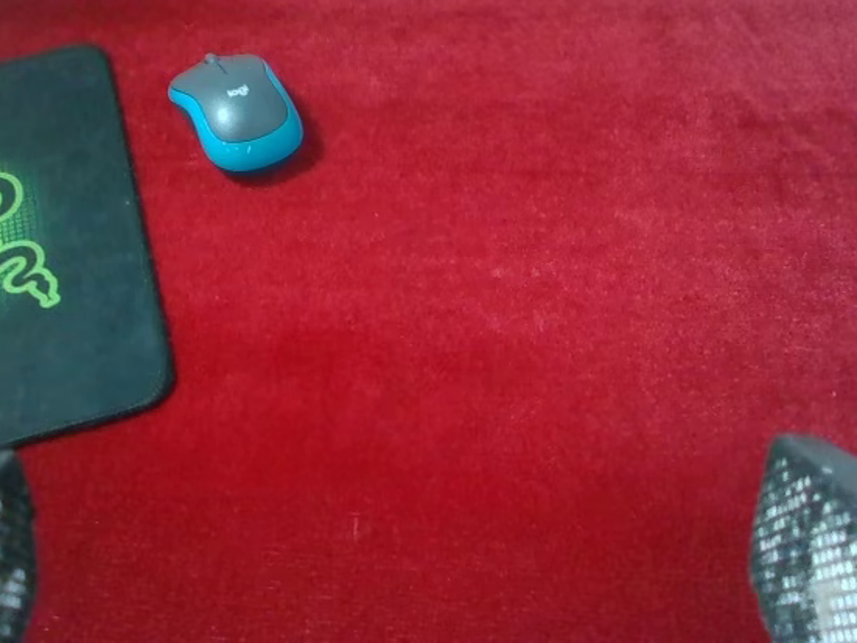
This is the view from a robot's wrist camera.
Euclidean distance to the mouse at x=235, y=111 from fingertips ... 35 centimeters.
